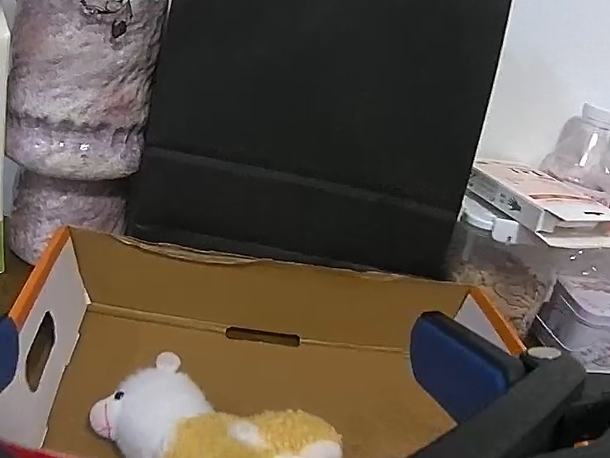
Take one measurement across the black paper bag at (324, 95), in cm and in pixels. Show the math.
Real size ~ 24.8 cm
Endpoints: (159, 60), (480, 128)
Size in the image = sqrt((480 - 159)**2 + (128 - 60)**2) = 328 px
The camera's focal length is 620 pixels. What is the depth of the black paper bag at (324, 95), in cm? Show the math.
Depth = focal length * real size / size in the image = 620 * 24.8 / 328 = 46.9 cm
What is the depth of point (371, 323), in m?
0.47
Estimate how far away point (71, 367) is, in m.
0.39
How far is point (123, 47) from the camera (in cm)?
45.1
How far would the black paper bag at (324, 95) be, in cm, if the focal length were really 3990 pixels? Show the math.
Depth = focal length * real size / size in the image = 3990 * 24.8 / 328 = 301.7 cm
